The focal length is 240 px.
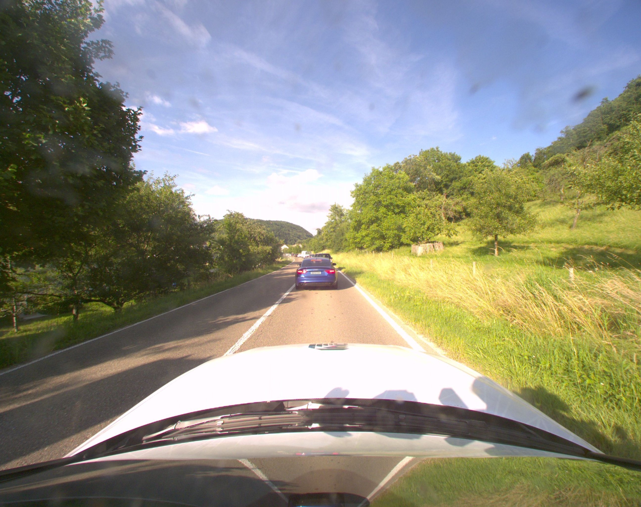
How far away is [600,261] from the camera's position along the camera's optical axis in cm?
955

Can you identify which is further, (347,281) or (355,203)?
(355,203)

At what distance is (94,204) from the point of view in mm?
5296

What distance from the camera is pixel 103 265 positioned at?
8140mm

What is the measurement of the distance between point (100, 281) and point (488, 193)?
19.4 meters

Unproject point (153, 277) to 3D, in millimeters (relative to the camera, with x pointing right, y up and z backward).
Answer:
(-7240, -1063, -10151)

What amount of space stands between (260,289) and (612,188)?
1186 cm

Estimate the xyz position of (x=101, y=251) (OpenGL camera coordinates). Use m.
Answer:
(-9.08, 0.02, -9.75)

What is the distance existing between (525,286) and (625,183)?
446cm

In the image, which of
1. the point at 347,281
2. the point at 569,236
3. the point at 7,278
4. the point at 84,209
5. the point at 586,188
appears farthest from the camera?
the point at 569,236

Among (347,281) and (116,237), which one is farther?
(347,281)

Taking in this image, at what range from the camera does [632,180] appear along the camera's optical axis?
21.5 ft

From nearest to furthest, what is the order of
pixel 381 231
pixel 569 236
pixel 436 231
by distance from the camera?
pixel 569 236, pixel 436 231, pixel 381 231

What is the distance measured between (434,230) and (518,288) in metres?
19.3

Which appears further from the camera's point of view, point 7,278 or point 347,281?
point 347,281

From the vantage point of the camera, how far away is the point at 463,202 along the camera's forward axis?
41.1 metres

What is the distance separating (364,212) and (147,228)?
2369 cm

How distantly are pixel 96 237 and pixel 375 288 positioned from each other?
887cm

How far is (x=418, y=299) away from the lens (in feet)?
21.9

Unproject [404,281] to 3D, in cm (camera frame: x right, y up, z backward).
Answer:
(326, -118, -978)

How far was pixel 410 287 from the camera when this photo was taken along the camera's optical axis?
8.80 m

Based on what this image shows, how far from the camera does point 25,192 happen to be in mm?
4822

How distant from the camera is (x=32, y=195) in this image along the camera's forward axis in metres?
4.92
